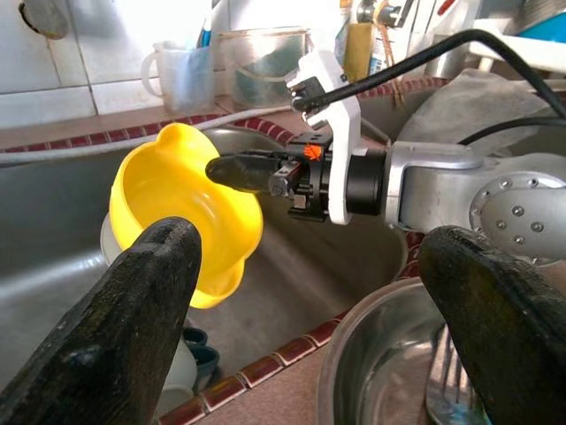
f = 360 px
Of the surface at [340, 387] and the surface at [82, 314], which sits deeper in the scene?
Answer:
the surface at [340, 387]
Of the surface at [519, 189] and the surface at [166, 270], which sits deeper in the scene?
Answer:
the surface at [519, 189]
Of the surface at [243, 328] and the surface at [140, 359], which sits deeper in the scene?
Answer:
the surface at [243, 328]
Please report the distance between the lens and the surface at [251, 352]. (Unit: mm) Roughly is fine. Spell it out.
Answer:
three hundred fifty-two millimetres
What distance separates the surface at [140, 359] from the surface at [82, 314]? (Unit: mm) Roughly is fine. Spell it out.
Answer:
thirteen millimetres
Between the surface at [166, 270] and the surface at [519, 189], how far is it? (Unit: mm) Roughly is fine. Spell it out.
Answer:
one hundred eighty-seven millimetres
